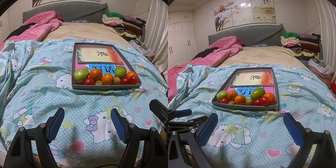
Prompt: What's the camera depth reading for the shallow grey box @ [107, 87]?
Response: 8.1 in.

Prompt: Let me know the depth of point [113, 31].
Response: 33.9 in.

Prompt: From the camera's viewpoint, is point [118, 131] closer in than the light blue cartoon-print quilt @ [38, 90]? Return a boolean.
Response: True

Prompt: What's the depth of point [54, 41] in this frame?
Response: 16.9 in.

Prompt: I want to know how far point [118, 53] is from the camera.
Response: 14.5 in.

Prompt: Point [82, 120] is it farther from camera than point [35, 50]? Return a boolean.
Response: False

